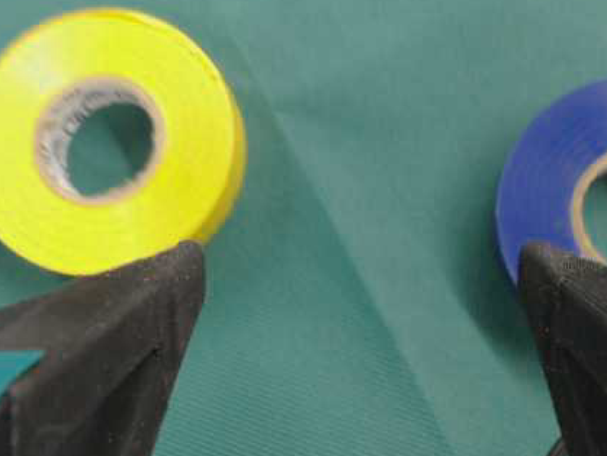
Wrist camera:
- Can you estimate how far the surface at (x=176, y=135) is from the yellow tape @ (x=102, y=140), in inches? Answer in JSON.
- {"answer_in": 1.3}
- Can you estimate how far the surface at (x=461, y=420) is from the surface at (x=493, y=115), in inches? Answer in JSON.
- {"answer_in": 3.4}
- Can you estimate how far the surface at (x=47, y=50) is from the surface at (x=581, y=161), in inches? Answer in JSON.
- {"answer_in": 5.8}
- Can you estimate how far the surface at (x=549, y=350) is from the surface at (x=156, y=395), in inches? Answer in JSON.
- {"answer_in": 2.5}
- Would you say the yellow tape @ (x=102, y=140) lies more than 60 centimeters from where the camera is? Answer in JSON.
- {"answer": false}
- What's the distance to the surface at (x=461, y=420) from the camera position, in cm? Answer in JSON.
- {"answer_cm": 24.7}
